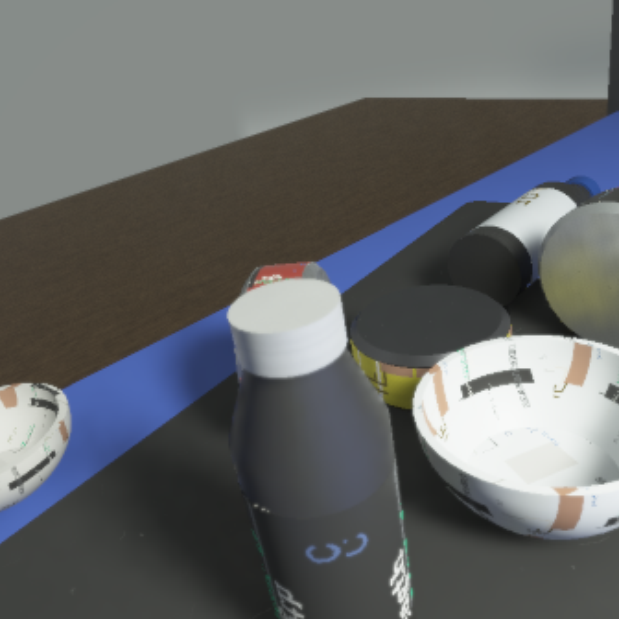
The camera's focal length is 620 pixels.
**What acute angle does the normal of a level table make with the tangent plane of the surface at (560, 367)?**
15 deg

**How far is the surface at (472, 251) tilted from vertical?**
0 deg

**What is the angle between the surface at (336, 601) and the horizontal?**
90 deg

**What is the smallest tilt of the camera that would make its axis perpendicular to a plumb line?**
27 deg

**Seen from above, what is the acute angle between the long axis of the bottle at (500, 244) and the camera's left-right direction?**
47 deg

